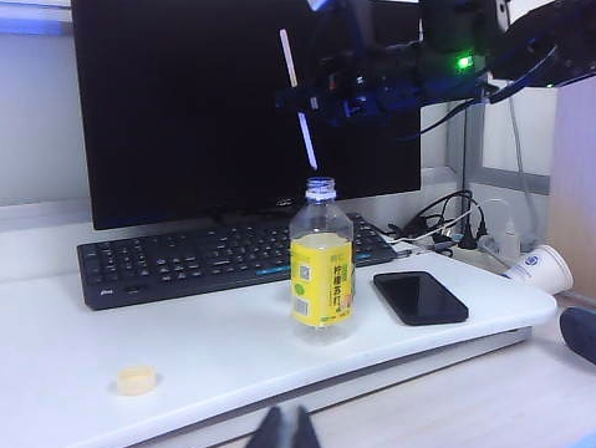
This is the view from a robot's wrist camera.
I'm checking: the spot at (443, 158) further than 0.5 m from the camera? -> Yes.
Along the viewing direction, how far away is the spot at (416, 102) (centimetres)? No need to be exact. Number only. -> 48
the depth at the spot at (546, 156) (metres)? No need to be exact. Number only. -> 1.04
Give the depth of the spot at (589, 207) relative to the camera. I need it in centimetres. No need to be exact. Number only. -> 82
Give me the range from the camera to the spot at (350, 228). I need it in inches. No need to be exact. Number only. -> 24
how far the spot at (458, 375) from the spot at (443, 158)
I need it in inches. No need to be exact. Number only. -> 26
